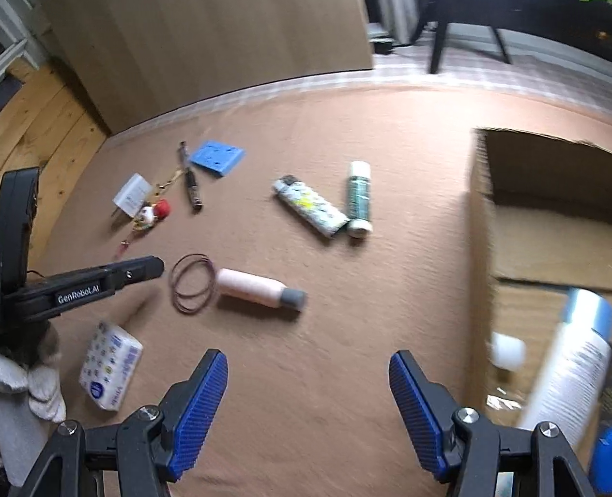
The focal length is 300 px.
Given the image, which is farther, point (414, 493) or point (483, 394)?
point (414, 493)

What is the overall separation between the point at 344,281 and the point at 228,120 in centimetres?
29.3

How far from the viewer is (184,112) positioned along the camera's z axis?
1.492 ft

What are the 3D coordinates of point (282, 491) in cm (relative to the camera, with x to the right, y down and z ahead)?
(-1.7, 16.4, 15.4)

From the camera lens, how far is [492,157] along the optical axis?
18.5 centimetres

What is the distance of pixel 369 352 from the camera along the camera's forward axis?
0.188m

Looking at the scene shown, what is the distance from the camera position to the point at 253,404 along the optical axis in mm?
191

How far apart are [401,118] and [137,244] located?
0.328 metres

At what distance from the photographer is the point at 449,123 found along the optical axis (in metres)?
0.267

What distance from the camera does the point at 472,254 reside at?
198 mm

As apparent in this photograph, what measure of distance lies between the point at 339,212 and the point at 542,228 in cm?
16.9

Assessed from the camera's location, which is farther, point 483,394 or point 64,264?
point 64,264

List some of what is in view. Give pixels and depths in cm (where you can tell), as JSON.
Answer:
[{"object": "white-and-blue bottle", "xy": [567, 367]}, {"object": "open cardboard box", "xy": [482, 211], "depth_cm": 15.3}, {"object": "tabletop", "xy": [354, 376], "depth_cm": 18.3}]

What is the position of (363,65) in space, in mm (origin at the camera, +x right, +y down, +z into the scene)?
(79, -258, 356)

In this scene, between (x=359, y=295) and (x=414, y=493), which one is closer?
(x=414, y=493)

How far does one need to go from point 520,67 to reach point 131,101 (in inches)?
26.69

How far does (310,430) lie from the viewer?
0.564 ft

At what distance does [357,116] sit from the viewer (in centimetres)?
30.6
